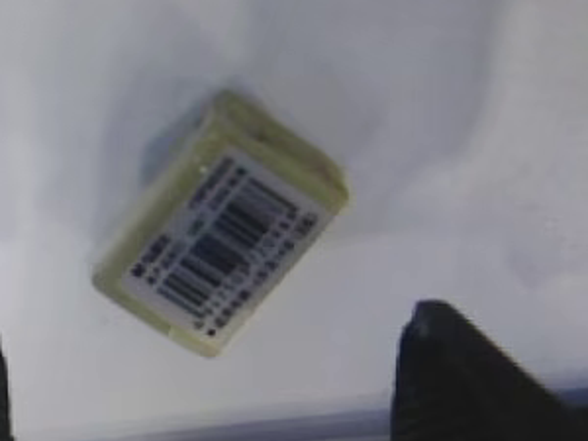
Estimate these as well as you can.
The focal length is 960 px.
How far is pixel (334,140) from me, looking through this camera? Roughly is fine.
14cm

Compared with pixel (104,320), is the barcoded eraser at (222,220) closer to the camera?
yes

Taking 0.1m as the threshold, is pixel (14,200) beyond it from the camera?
yes

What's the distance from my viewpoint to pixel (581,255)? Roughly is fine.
15cm

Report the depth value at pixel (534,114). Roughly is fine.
14cm

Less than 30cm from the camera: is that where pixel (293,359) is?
yes

